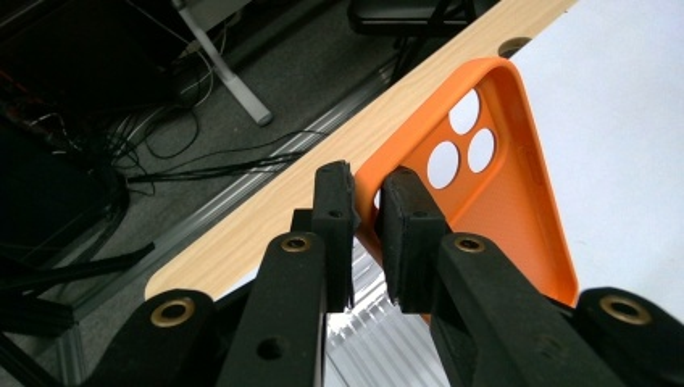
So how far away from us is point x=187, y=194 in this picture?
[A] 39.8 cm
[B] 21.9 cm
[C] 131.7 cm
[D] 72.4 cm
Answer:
C
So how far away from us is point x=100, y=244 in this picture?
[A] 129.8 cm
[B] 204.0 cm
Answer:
A
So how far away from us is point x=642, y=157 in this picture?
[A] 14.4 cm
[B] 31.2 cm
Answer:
B
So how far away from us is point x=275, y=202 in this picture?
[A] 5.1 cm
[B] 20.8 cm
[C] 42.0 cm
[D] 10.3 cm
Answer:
C
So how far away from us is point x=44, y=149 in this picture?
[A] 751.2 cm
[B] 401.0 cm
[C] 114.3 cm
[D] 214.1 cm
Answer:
C
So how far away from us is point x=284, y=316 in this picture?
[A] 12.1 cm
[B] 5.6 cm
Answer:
B
